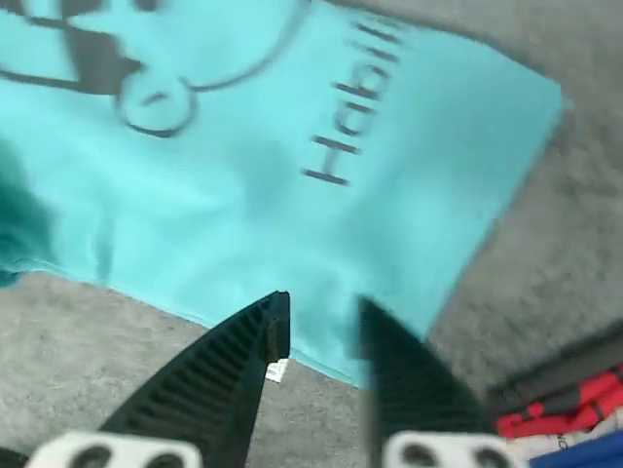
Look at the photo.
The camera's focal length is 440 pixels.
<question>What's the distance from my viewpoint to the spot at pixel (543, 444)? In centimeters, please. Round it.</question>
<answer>The depth of the spot at pixel (543, 444) is 21 centimeters.</answer>
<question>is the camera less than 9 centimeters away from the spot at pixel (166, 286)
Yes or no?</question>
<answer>No</answer>
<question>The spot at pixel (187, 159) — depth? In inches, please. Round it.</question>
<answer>Along the camera's viewing axis, the spot at pixel (187, 159) is 7 inches out.</answer>
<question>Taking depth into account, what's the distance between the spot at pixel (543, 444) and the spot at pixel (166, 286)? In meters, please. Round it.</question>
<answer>In the real scene, the spot at pixel (543, 444) and the spot at pixel (166, 286) are separated by 0.19 meters, point to point.</answer>
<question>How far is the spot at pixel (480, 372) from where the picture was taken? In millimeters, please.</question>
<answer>The spot at pixel (480, 372) is at a depth of 236 millimeters.</answer>
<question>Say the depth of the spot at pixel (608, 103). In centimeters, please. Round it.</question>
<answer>The spot at pixel (608, 103) is at a depth of 17 centimeters.</answer>
